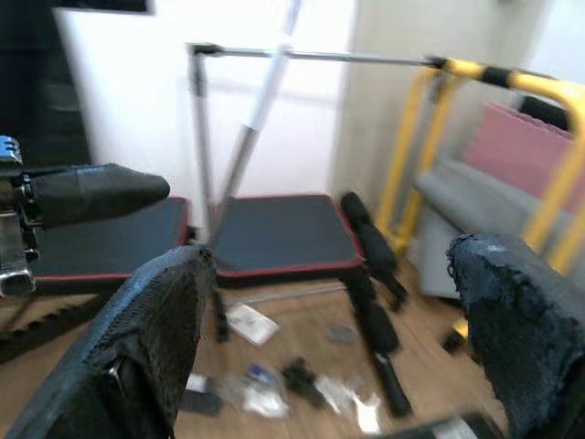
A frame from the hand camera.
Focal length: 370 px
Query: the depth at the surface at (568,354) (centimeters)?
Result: 6.3 cm
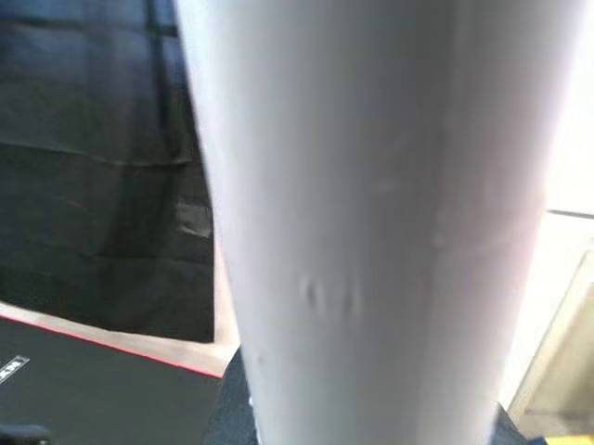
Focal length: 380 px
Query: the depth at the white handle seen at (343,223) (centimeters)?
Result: 4.8 cm
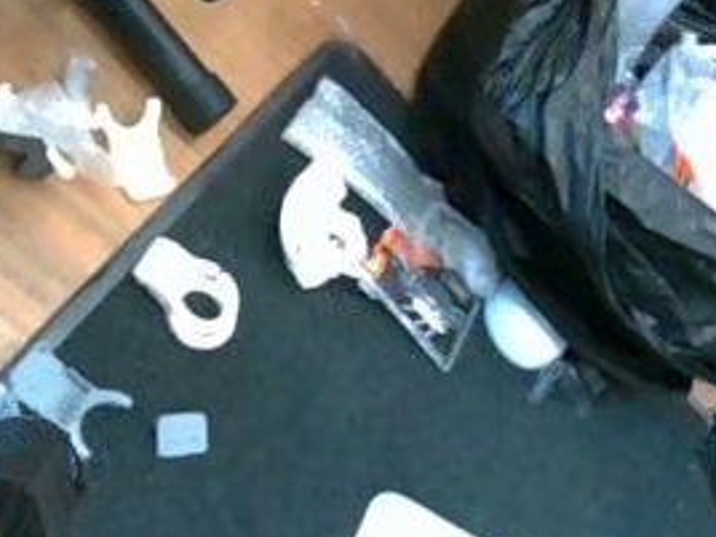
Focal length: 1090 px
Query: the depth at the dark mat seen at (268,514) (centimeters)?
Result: 85.5 cm
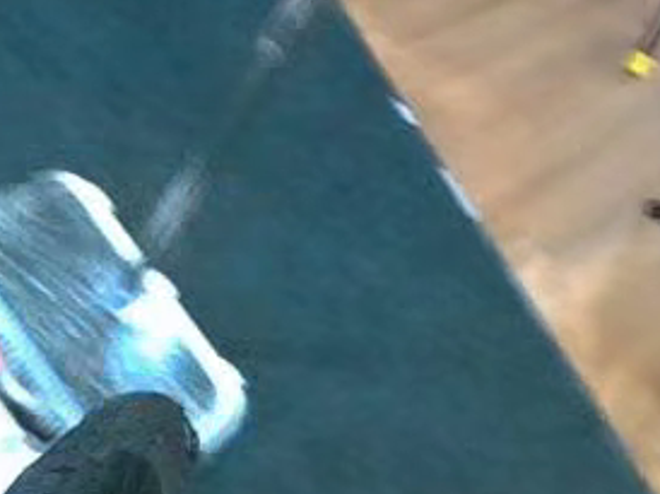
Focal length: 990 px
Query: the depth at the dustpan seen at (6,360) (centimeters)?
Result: 72.8 cm
